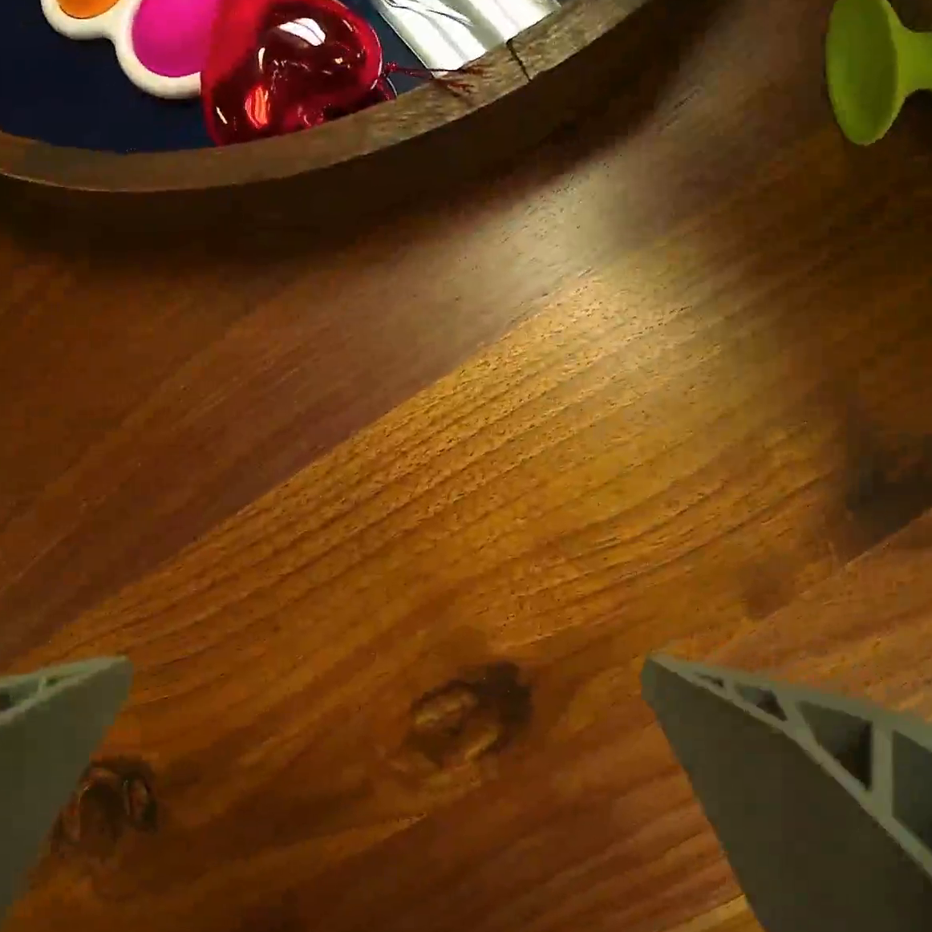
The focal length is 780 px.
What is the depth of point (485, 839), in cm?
26.1
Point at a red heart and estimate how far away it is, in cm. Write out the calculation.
Location: (294, 61)
Edges: (200, 72), (374, 31)
Span in pixels = √((374 − 200)² + (72 − 31)²) = 179 px
Physical span ≈ 6.0 cm
Depth = focal length × physical span / span in pixels = 780 × 6.0 / 179 = 26.1 cm
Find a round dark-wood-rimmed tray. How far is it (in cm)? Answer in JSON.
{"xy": [523, 88], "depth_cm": 22.3}
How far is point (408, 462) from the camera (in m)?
0.271
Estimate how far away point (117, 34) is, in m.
0.277
